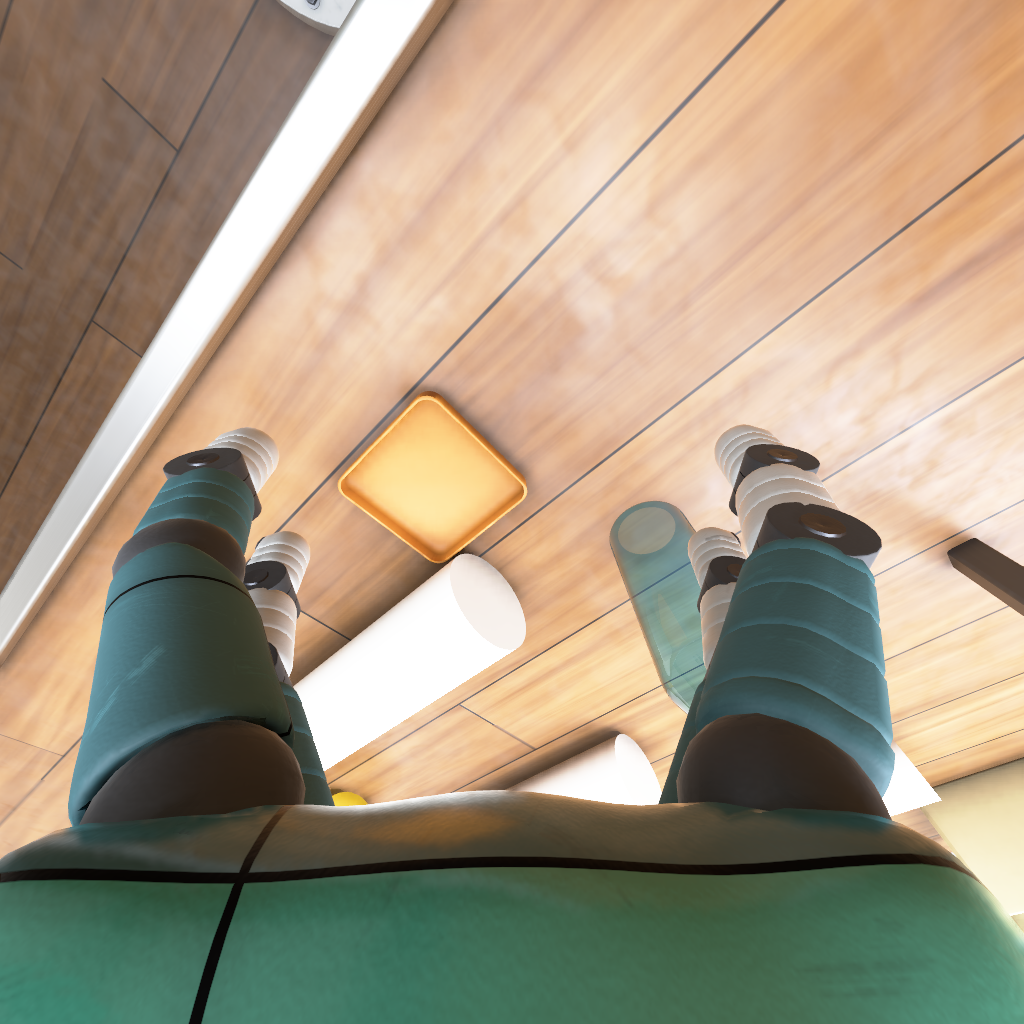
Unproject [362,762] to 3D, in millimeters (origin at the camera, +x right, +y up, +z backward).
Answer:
(-201, -337, -560)

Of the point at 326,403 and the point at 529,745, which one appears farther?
the point at 529,745

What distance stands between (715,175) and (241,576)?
30.8cm

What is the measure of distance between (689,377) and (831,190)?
12.2 cm

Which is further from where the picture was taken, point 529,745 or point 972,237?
point 529,745

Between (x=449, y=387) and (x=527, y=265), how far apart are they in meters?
0.093

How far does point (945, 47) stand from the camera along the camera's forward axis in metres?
0.212

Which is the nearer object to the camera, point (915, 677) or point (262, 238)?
point (262, 238)

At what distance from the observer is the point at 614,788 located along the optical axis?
469mm

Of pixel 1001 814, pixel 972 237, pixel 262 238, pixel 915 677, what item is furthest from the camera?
pixel 1001 814

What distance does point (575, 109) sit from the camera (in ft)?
0.726

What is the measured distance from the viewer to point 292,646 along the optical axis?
108mm

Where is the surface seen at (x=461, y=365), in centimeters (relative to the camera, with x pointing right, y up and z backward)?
(-3.5, 10.2, -29.0)

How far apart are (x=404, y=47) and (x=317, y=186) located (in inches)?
2.98

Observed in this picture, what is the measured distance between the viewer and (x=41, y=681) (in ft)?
1.502

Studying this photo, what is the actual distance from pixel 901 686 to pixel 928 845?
66.1cm

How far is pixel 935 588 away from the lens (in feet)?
1.351

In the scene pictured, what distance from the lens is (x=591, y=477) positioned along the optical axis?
13.32 inches

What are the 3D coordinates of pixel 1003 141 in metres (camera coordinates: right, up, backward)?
(0.274, 0.207, -0.232)

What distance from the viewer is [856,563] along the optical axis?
0.217 ft

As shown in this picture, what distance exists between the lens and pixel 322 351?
283 millimetres

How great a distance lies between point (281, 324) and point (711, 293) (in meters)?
0.282

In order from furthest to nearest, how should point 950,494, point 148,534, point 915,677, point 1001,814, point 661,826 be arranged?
point 1001,814 > point 915,677 > point 950,494 > point 148,534 > point 661,826
